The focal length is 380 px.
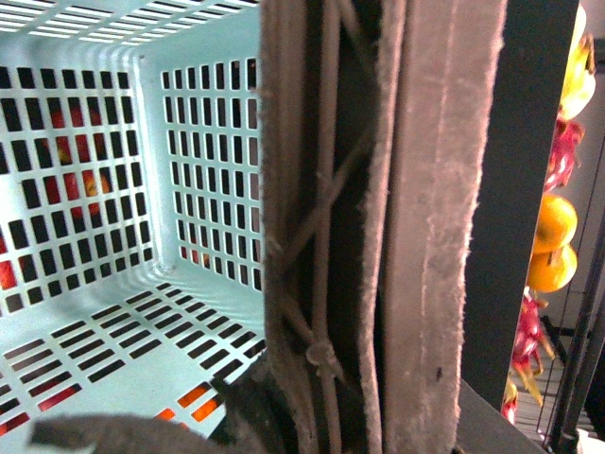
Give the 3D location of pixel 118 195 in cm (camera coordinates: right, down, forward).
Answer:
(-16.0, -3.2, 32.8)

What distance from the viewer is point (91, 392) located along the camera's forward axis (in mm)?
250

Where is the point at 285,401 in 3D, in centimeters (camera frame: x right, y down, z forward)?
(-0.3, 3.6, 8.0)

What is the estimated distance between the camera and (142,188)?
344 millimetres

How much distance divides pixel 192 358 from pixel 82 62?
0.775 feet

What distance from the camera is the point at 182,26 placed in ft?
0.82

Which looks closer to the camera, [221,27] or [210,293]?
[221,27]

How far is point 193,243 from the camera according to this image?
361 millimetres

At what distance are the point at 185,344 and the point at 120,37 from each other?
232 millimetres

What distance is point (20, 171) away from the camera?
0.27 meters

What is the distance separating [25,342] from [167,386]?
0.13 metres

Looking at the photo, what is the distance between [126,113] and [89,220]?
9.5 cm

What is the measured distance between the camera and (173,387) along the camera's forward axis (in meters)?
0.26

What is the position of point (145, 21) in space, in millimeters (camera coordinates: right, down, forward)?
(-97, -131, 232)

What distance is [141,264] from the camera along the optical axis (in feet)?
1.19

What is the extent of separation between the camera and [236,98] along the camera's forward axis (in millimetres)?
286

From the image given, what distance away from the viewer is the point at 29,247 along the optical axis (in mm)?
285

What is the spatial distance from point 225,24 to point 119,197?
0.572 feet

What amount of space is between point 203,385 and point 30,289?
0.524 ft
